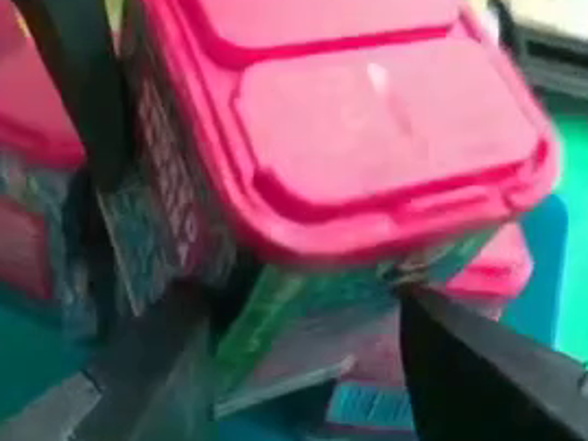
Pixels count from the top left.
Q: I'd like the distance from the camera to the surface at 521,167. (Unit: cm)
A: 8.7 cm
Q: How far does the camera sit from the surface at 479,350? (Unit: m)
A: 0.082 m
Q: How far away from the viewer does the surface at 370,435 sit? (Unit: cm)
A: 18.5 cm
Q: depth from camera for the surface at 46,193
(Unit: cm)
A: 18.9 cm
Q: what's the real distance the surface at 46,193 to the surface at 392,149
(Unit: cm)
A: 13.3 cm
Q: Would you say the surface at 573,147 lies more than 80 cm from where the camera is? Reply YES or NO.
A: NO
